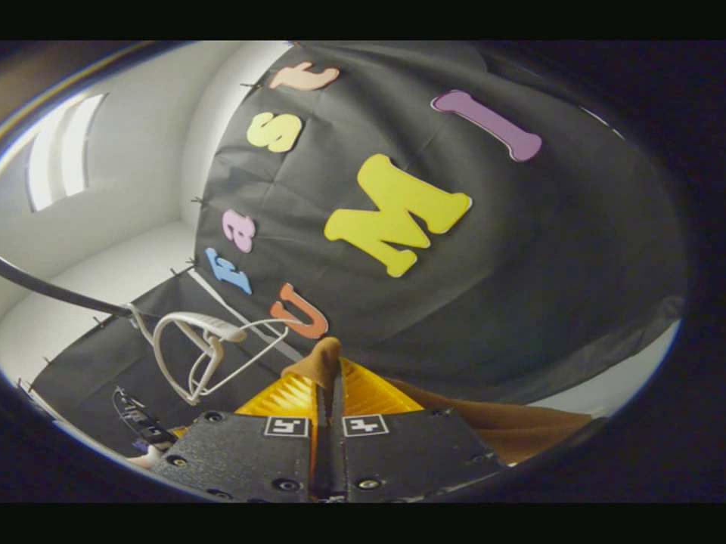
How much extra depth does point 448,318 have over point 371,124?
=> roughly 25.2 cm
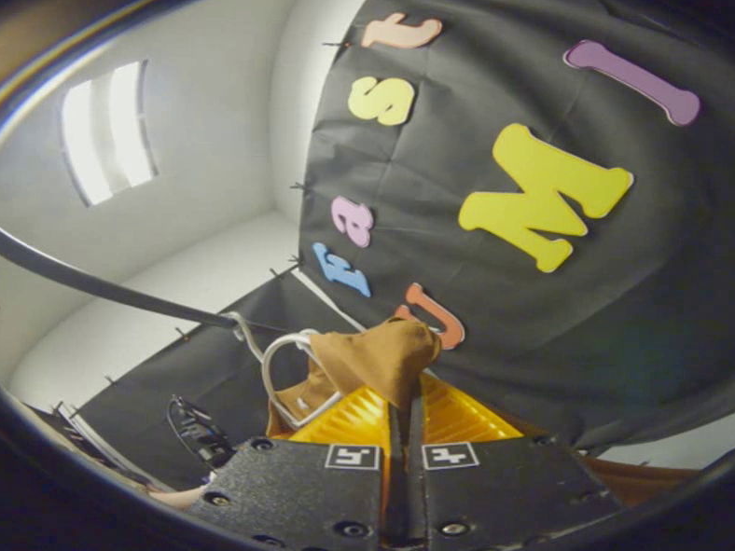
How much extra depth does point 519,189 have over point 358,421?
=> roughly 40.3 cm
